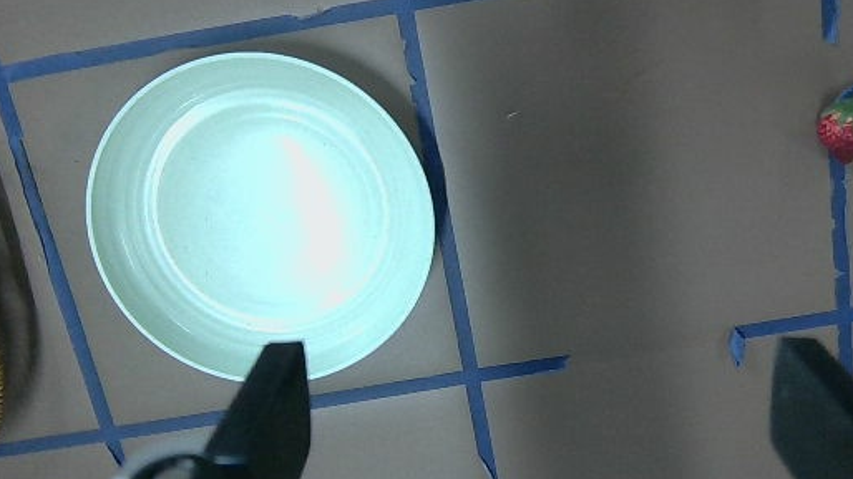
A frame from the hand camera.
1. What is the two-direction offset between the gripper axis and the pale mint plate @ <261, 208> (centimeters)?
left 14.9 and down 4.5
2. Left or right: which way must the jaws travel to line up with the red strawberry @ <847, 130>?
right
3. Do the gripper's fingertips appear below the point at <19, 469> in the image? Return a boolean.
False
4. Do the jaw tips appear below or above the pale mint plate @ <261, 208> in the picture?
Below
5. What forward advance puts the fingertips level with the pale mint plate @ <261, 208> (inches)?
11.6
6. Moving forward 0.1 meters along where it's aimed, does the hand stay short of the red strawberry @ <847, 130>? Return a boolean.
True
